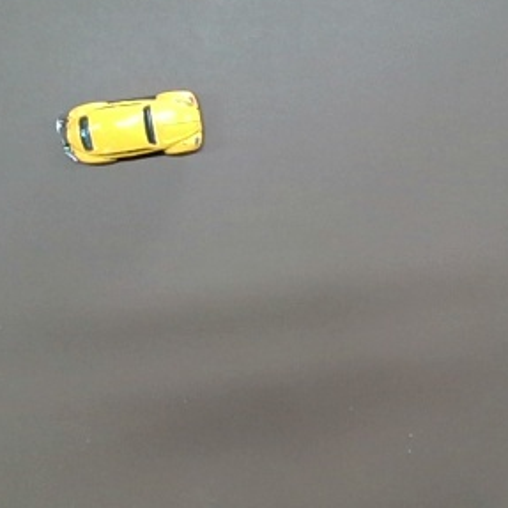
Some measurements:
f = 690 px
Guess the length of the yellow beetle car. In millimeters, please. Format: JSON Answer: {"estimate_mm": 112}
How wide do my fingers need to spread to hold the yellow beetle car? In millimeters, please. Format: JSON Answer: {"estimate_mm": 43}
